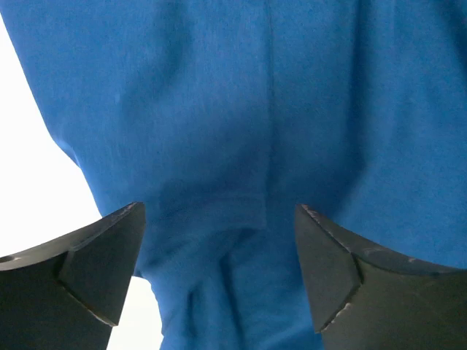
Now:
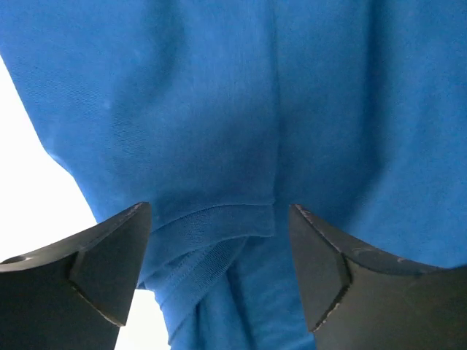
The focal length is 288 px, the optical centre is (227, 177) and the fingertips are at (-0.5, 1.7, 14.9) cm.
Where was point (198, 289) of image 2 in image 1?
[192, 278]
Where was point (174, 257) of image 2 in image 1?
[171, 246]
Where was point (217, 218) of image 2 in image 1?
[213, 209]
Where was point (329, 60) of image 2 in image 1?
[319, 68]
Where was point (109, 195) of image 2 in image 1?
[114, 184]
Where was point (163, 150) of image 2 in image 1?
[166, 143]
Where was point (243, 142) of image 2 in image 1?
[240, 139]
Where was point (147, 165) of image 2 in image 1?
[151, 157]
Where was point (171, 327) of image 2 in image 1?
[165, 316]
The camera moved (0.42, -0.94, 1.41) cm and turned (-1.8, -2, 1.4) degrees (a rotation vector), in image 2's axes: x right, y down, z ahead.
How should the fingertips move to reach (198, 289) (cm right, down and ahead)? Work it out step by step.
In image 1: (192, 278)
Lens distortion: small
With the camera's turn undone = (192, 278) rotated by (1.8, 2, -1.4) degrees = (205, 268)
Shift in y = 268 - 289 = -21 px
Pixels from centre = 268 - 177 = 91 px
Depth = (focal length * move down - pixels from centre * move ahead) / shift = (288 * (-0.94) - 91 * 1.41) / (-21) = (-270.72 - 128.31) / (-21) = -399.03 / (-21) = 19.0 cm
Right of the camera = (x - centre x) * depth / focal length = (198 - 227) * 19.0 / 288 = -1.9 cm
Down from the camera = (y - centre y) * depth / focal length = (289 - 177) * 19.0 / 288 = 7.4 cm
From the fingertips = (right, down, depth) - fingertips = (-1.9, 7.4, 19.0) - (-0.5, 1.7, 14.9) = (-1.4, 5.7, 4.1) cm
Between the fingers? no
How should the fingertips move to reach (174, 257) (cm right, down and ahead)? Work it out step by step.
In image 1: (171, 246)
Lens distortion: small
With the camera's turn undone = (171, 246) rotated by (1.8, 2, -1.4) degrees = (183, 237)
Shift in y = 237 - 257 = -20 px
Pixels from centre = 237 - 177 = 60 px
Depth = (focal length * move down - pixels from centre * move ahead) / shift = (288 * (-0.94) - 60 * 1.41) / (-20) = (-270.72 - 84.6) / (-20) = -355.32 / (-20) = 17.8 cm
Right of the camera = (x - centre x) * depth / focal length = (174 - 227) * 17.8 / 288 = -3.3 cm
Down from the camera = (y - centre y) * depth / focal length = (257 - 177) * 17.8 / 288 = 4.9 cm
From the fingertips = (right, down, depth) - fingertips = (-3.3, 4.9, 17.8) - (-0.5, 1.7, 14.9) = (-2.8, 3.2, 2.9) cm
Between the fingers? no
